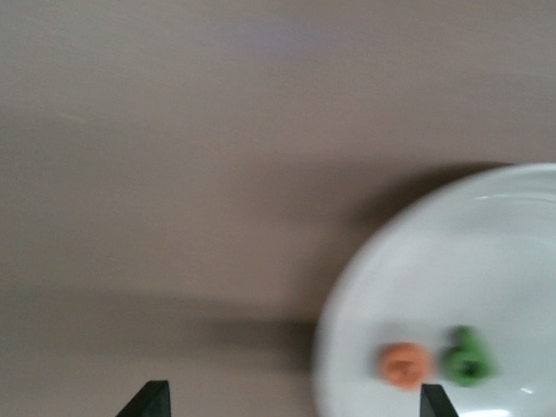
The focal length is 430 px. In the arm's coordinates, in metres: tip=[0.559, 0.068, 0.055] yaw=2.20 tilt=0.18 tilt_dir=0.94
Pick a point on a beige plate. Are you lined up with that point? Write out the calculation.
Beige plate: pixel (543, 303)
Going straight down, the gripper lands at: (298, 321)
Error right in the image ~ 0.129 m
Error up in the image ~ 0.006 m
Image right, in the arm's axes = (cos(yaw), sin(yaw)) = (cos(2.20), sin(2.20)) = (-0.589, 0.808)
Image up, in the arm's axes = (-sin(yaw), cos(yaw)) = (-0.808, -0.589)
Move = error right * image right + error up * image up = 0.129 * (-0.589, 0.808) + 0.006 * (-0.808, -0.589) = (-0.081, 0.101) m
Goal = tip + move = (0.559, 0.068) + (-0.081, 0.101) = (0.478, 0.169) m
Distance to move = sqrt((-0.081)**2 + 0.101**2) = 0.129 m
Lined up (within 0.02 m)? 0.129 >= 0.02, so no
